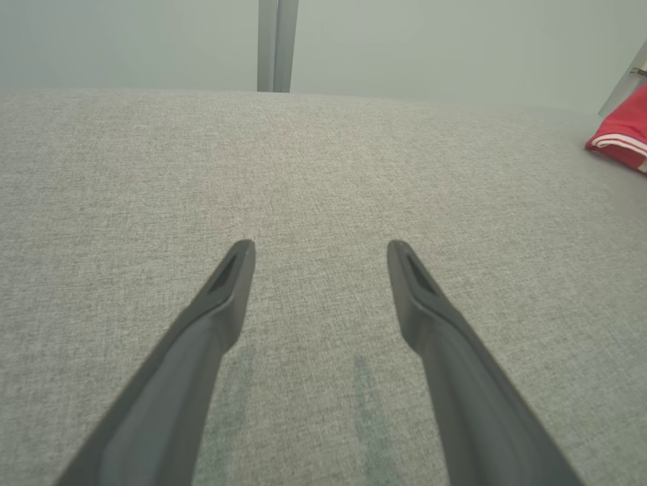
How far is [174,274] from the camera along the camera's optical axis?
0.151m

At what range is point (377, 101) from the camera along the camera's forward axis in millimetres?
372

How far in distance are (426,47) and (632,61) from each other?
26.03 inches

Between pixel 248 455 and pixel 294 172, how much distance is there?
0.165 meters

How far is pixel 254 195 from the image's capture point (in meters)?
0.200

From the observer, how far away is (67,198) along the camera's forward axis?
0.567ft

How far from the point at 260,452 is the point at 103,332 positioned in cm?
7.7

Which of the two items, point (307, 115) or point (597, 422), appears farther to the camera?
point (307, 115)

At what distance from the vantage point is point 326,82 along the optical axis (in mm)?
691

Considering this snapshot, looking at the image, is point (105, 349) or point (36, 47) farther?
point (36, 47)

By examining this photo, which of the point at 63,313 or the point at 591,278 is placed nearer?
the point at 63,313

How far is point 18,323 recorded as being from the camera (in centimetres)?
12.3

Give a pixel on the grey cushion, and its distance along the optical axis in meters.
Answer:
(80, 169), 0.192 meters

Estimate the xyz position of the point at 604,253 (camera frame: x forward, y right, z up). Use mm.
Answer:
(219, 186, -7)

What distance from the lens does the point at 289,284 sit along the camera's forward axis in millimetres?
158

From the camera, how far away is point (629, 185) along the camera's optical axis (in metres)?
0.306

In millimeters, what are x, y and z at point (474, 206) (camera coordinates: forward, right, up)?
(227, 104, 25)

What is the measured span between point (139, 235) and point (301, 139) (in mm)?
148
